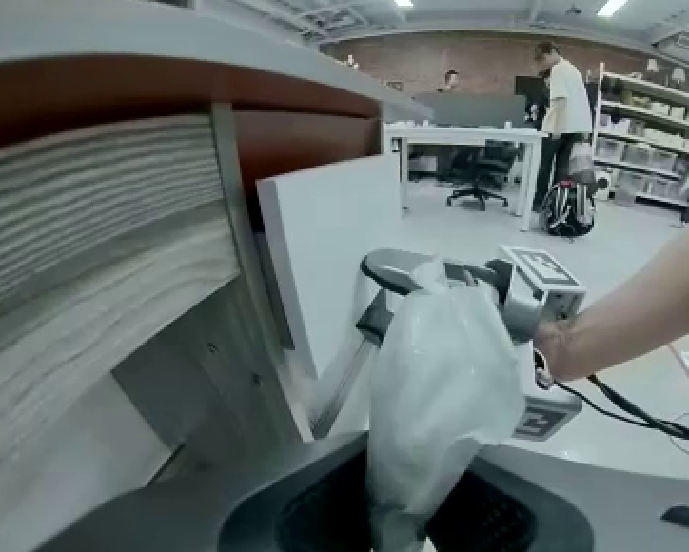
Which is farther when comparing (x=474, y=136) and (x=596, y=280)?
(x=474, y=136)

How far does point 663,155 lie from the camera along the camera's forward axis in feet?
8.497

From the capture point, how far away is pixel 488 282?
205 mm

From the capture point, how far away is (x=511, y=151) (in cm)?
241.1

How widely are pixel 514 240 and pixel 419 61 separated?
3509 mm

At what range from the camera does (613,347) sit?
6.01 inches

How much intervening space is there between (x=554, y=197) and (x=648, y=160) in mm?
3280

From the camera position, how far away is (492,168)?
244.7cm

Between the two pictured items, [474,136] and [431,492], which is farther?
[474,136]

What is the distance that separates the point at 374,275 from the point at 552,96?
286.8cm

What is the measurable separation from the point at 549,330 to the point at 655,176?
548.1cm

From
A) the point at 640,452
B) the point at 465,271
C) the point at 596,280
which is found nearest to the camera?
the point at 465,271

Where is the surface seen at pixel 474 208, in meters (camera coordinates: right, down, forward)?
(1.265, -0.692, 2.632)

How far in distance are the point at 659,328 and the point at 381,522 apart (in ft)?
0.739

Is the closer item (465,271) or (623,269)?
(465,271)

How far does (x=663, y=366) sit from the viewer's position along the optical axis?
26.34 inches

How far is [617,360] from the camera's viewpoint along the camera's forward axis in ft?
0.505

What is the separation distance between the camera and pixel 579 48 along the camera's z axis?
2592 mm

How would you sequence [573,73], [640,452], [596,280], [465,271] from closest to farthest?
[465,271], [640,452], [596,280], [573,73]

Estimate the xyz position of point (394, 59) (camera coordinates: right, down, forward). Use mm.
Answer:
(620, -3308, 3831)

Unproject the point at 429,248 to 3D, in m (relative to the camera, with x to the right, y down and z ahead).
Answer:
(0.553, -0.188, 1.847)

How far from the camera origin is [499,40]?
3.128m

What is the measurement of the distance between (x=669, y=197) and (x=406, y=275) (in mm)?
5768
